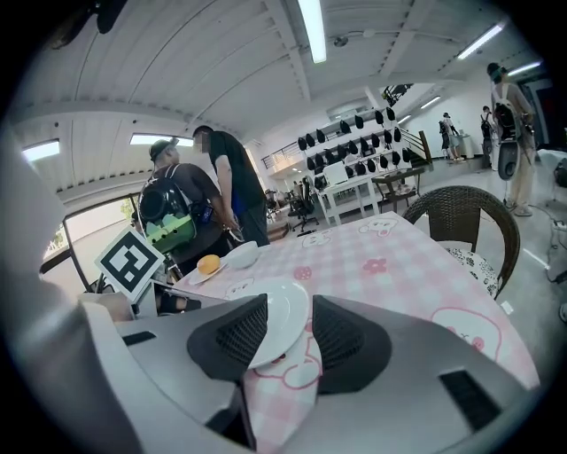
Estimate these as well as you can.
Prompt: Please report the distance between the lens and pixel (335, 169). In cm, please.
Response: 161.5 centimetres

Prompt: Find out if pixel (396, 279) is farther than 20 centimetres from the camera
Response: no

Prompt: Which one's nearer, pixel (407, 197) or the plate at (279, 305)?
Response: the plate at (279, 305)

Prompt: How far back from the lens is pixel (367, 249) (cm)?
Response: 21.4 centimetres

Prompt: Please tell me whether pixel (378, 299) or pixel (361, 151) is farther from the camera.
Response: pixel (361, 151)

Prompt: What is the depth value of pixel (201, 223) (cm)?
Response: 81.9 centimetres

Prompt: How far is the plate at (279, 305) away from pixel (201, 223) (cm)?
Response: 86.8 centimetres

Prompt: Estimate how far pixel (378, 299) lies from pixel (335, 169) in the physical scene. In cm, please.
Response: 181.1 centimetres

